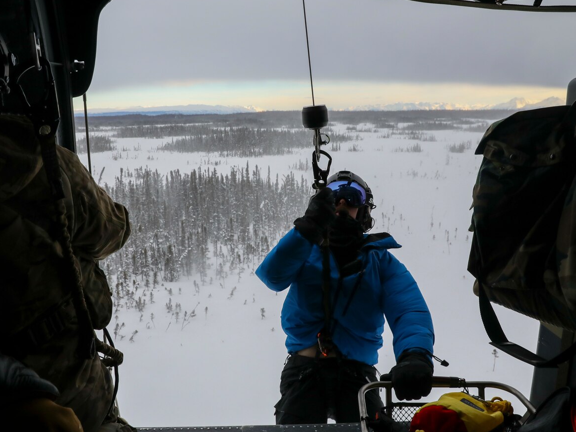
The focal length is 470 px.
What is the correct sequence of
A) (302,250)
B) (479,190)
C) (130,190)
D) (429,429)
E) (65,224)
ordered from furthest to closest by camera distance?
(130,190) > (302,250) > (429,429) > (479,190) > (65,224)

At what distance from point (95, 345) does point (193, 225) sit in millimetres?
2480

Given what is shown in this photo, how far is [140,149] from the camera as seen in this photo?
11.8 feet

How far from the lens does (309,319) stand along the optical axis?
2364 millimetres

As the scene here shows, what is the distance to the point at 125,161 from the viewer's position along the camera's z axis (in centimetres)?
342

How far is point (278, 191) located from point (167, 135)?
986 mm

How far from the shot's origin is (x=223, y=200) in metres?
3.81

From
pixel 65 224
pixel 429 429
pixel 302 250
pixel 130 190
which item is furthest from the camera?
pixel 130 190

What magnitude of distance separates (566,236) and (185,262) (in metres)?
2.93

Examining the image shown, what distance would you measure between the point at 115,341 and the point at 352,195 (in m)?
1.95

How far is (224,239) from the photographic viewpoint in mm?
3723

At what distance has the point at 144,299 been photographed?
3.31m

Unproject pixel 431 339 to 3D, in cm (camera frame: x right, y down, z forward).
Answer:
(62, 54, 208)

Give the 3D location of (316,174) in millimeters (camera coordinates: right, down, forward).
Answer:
(123, -178, 2027)

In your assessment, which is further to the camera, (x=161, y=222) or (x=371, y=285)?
(x=161, y=222)

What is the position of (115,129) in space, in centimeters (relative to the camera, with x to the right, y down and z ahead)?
(-129, -65, 347)

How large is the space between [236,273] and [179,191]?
2.59 ft

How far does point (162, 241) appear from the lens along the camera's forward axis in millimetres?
3541

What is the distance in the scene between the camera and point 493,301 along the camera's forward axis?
1360 millimetres

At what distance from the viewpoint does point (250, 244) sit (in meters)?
3.65

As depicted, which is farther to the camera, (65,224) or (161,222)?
(161,222)

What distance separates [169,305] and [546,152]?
276 cm

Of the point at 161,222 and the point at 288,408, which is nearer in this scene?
the point at 288,408
